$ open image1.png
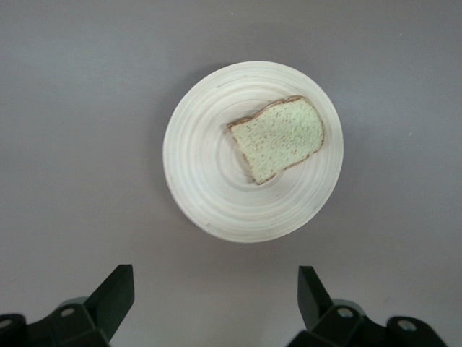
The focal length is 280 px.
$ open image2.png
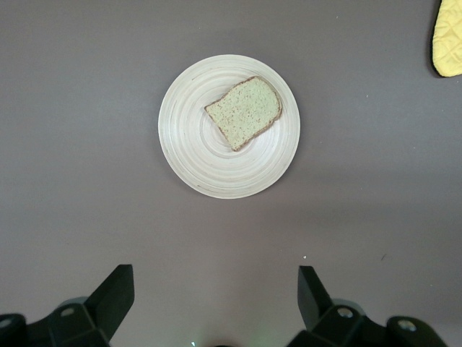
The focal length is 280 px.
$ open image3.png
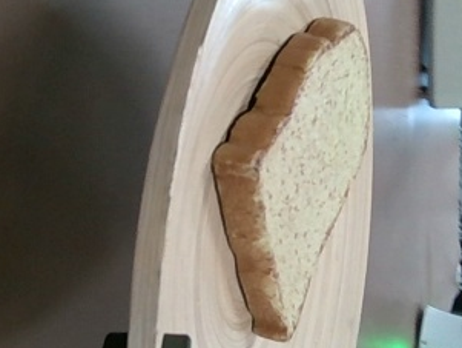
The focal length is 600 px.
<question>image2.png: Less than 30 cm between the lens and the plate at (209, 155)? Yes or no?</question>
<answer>no</answer>
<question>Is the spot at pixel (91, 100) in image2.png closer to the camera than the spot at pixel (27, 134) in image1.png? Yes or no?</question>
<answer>no</answer>
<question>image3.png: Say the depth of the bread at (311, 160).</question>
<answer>27.6 cm</answer>
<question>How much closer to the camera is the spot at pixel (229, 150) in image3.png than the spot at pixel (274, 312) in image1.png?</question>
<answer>37.5 cm</answer>
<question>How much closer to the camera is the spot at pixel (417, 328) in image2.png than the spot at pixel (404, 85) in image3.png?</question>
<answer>92.2 cm</answer>
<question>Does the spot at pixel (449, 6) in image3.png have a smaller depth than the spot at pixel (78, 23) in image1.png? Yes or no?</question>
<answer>no</answer>
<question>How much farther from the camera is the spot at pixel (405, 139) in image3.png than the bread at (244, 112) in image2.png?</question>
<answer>45.5 cm</answer>
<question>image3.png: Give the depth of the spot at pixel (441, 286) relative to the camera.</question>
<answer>152.7 cm</answer>
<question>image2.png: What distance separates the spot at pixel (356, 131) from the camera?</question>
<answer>62.6 cm</answer>
